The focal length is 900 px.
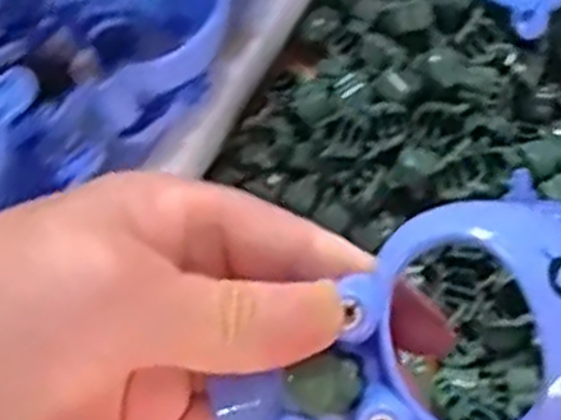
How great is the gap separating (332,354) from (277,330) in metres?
0.015

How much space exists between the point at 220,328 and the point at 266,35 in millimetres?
176

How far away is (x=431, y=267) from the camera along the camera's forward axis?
0.331 metres

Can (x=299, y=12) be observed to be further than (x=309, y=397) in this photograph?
Yes

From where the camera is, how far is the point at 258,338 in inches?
7.65

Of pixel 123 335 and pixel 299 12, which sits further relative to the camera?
pixel 299 12

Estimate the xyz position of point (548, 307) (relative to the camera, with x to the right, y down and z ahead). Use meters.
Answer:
(0.057, 0.021, 0.189)

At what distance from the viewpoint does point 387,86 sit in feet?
1.130

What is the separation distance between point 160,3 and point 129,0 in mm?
11

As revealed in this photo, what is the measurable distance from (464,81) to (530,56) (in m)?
0.030

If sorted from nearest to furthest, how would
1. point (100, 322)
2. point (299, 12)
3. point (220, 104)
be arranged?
point (100, 322) → point (220, 104) → point (299, 12)

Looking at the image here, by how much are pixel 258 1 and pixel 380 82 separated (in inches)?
2.13

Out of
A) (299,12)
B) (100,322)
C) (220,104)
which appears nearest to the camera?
(100,322)

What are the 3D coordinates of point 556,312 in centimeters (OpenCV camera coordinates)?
(5.9, 2.2, 18.8)

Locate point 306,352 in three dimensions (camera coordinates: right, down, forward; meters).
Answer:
(0.006, 0.031, 0.196)

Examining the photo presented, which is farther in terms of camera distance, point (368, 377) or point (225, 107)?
point (225, 107)

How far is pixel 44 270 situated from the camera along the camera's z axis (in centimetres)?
18.1

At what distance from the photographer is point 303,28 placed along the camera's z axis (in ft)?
1.238

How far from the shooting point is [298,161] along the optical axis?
0.347 m

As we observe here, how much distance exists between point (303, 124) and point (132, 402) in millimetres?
149

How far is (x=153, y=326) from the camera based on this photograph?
19.0 centimetres

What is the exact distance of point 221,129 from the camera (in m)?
0.338

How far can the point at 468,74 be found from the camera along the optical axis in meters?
0.346
